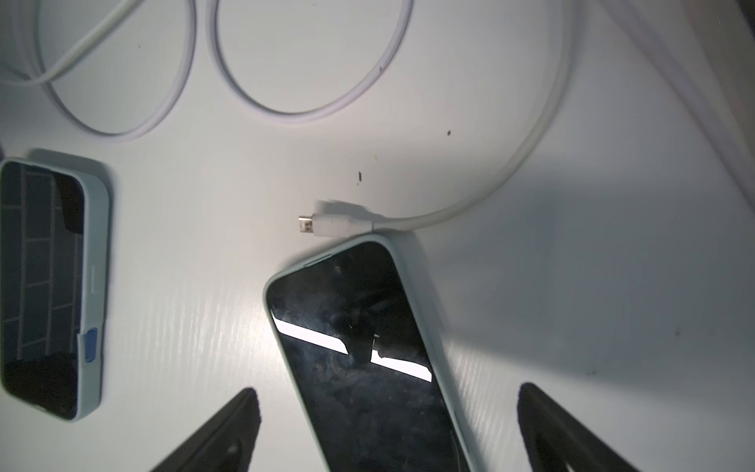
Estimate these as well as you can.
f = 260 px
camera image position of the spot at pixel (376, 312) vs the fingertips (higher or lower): higher
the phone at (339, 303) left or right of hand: left
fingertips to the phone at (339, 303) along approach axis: 43 millimetres
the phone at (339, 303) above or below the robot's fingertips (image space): above
